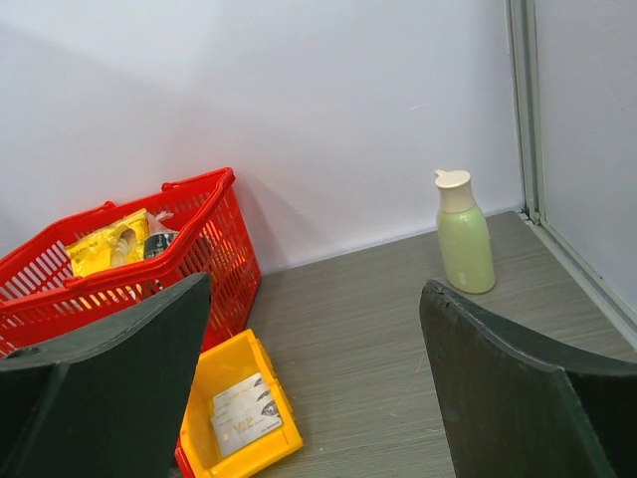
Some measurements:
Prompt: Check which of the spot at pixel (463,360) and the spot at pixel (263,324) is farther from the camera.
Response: the spot at pixel (263,324)

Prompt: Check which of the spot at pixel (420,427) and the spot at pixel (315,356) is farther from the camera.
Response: the spot at pixel (315,356)

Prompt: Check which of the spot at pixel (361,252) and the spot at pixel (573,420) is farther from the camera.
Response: the spot at pixel (361,252)

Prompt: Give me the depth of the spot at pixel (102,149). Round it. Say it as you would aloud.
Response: seventy-five centimetres

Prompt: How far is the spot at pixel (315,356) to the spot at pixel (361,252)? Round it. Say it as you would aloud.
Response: twenty-six centimetres

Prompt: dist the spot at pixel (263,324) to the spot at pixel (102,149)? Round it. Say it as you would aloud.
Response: forty-six centimetres

